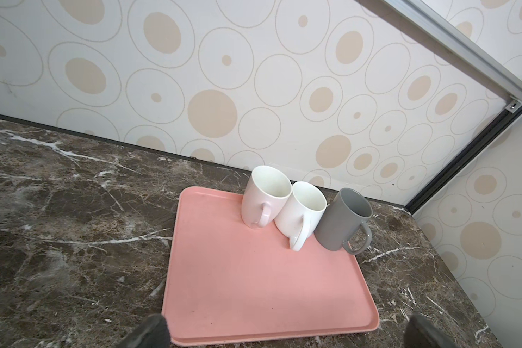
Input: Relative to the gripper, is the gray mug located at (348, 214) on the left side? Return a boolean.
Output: false
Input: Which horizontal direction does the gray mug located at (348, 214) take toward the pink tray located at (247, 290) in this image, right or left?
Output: left
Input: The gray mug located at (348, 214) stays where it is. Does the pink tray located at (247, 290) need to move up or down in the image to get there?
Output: up
